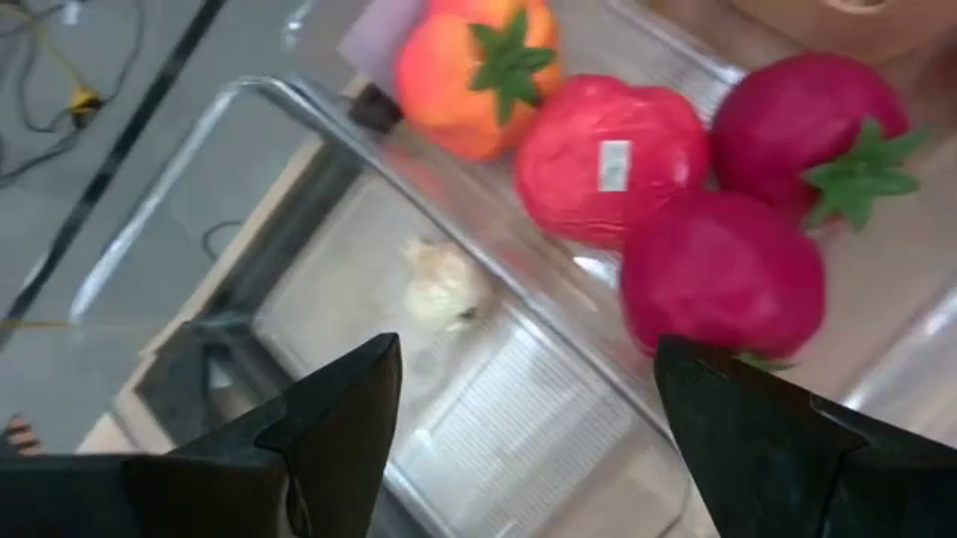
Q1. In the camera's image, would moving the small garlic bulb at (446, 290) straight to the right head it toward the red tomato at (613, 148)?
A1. yes

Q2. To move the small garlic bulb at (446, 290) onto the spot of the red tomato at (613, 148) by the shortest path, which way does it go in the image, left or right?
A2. right

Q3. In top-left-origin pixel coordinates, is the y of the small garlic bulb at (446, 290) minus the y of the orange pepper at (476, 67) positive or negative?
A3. positive

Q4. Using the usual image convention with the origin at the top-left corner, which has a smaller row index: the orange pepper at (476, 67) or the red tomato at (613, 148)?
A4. the orange pepper

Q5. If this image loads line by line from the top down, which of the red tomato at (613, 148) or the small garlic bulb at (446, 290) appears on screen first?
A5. the red tomato

